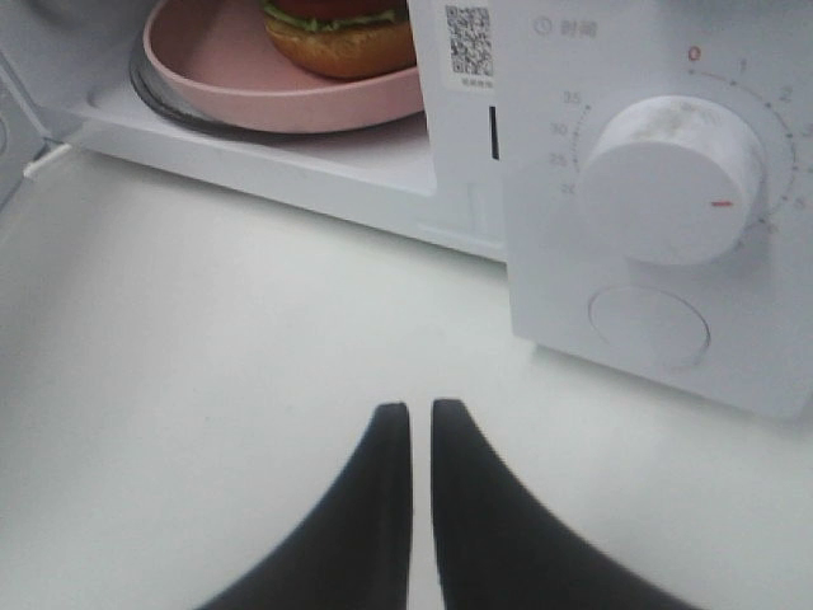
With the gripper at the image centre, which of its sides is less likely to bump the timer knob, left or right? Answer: left
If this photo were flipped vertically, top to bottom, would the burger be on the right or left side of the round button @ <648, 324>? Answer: left
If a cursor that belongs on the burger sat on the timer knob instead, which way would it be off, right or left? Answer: right
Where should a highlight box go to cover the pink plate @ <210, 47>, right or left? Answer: left
